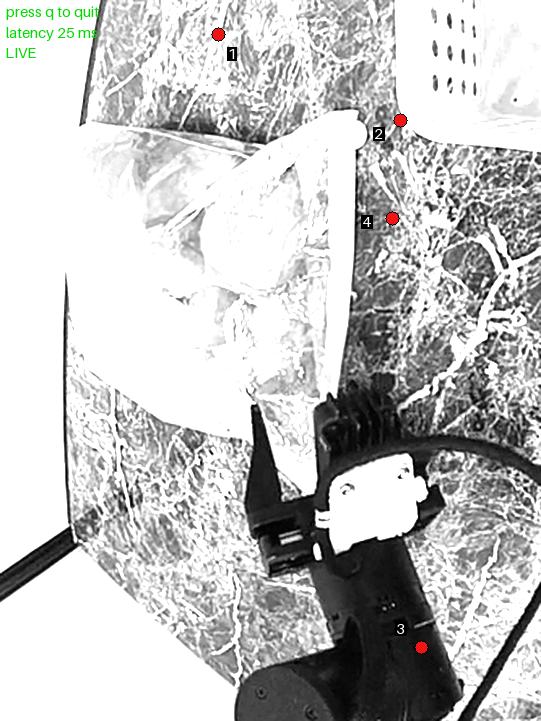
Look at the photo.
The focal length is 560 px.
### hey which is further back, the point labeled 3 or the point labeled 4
Probably the point labeled 4.

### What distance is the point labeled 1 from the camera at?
33 cm or so.

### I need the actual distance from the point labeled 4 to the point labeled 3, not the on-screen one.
I'd say 24 cm.

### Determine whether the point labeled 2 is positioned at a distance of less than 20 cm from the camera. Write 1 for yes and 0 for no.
0

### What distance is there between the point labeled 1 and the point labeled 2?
The distance is about 15 cm.

